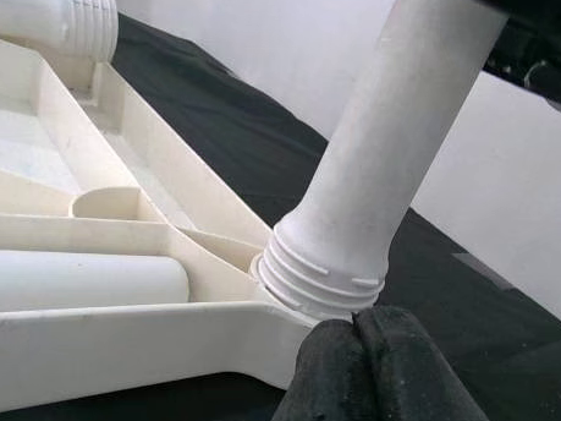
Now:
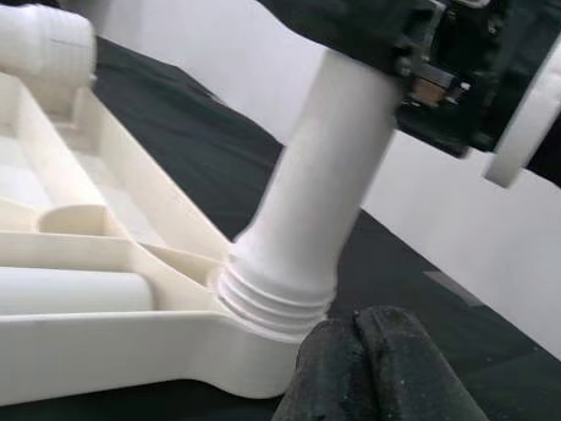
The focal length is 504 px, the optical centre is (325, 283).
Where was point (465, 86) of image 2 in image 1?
moved
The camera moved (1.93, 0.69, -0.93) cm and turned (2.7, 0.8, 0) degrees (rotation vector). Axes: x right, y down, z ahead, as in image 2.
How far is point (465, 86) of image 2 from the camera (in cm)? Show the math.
Same point in image 1: it moved, so can't triangulate
Depth by eye ≈ 16.5 cm
